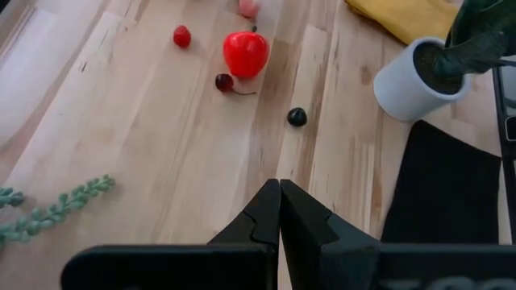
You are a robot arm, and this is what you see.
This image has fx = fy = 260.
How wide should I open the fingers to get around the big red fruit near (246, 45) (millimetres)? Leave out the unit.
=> 54
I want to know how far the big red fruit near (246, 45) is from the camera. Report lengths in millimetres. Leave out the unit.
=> 309
